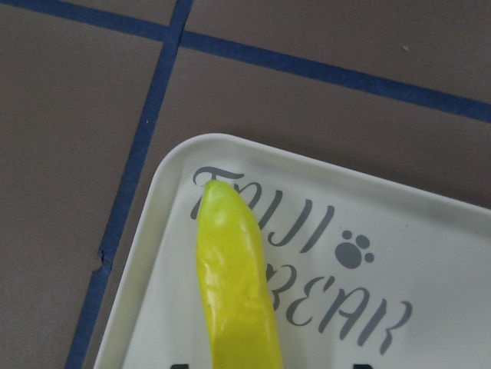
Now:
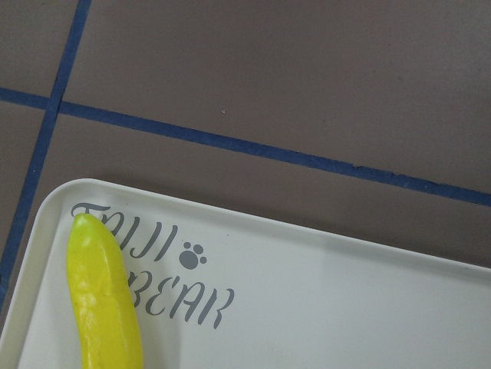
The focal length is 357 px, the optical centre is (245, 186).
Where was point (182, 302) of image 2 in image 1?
[337, 313]
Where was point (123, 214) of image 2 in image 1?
[261, 186]
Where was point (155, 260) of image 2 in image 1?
[301, 251]
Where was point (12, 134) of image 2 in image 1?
[121, 73]
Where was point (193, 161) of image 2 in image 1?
[359, 118]
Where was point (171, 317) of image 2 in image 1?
[320, 332]
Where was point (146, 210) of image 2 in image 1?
[292, 181]
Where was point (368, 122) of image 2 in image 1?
out of view
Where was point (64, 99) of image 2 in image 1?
[187, 28]
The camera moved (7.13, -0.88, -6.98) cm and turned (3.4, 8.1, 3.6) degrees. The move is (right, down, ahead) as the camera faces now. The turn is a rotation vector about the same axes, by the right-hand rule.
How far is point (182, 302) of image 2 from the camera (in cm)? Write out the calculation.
Match in image 1: (337, 313)
Lens distortion: small
Corrected for the turn = (337, 313) rotated by (-3.4, -8.1, -3.6) degrees = (295, 329)
Shift in x = 295 - 182 = 113 px
Pixels from centre = 295 - 245 = 50 px
Depth = (focal length * move right - pixels from centre * move ahead) / shift = (357 * 7.13 - 50 * (-6.98)) / 113 = (2545.41 - (-349)) / 113 = 2894.41 / 113 = 25.6 cm
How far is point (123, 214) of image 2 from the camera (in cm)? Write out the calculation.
Match in image 1: (261, 186)
Lens distortion: small
Corrected for the turn = (261, 186) rotated by (-3.4, -8.1, -3.6) degrees = (211, 208)
Shift in x = 211 - 123 = 88 px
Pixels from centre = 211 - 245 = -34 px
Depth = (focal length * move right - pixels from centre * move ahead) / shift = (357 * 7.13 - (-34) * (-6.98)) / 88 = (2545.41 - 237.32) / 88 = 2308.09 / 88 = 26.2 cm
